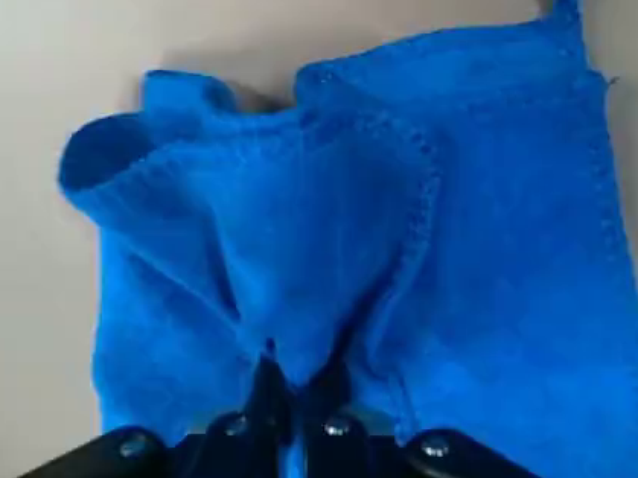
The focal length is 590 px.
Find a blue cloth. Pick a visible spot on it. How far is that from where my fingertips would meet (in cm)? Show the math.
Where the fingertips would meet: at (303, 376), depth ~ 15.6 cm
Blue cloth: at (419, 219), depth ~ 14.6 cm
Forward = object depth - fingertip depth = 14.6 - 15.6 = -1.0 cm
Right of the fingertips ~ 2.9 cm
Down from the fingertips ~ -4.2 cm
Total distance = sqrt(forward**2 + right**2 + down**2) = sqrt((-1.0)**2 + 2.9**2 + (-4.2)**2) = 5.2 cm
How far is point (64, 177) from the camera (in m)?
0.144
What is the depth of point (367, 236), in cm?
14.5
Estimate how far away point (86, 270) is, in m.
0.171
